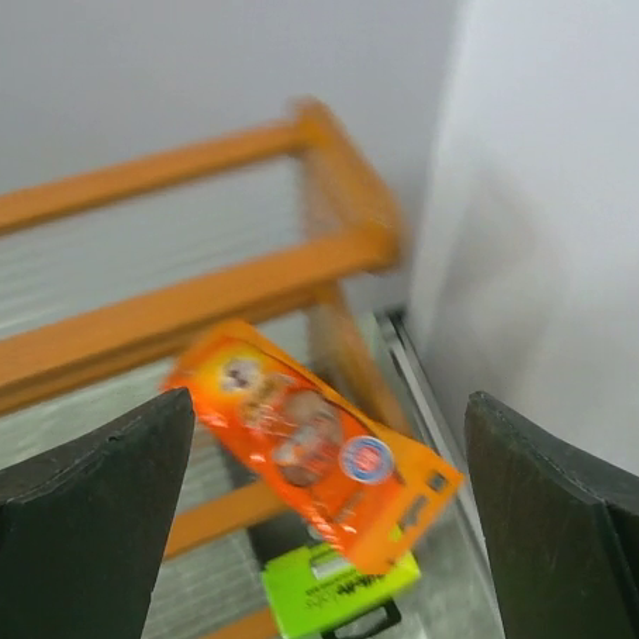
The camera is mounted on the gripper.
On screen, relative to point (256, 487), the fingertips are higher.
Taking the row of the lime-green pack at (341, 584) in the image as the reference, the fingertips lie above it.
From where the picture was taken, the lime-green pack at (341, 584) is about 36 centimeters away.
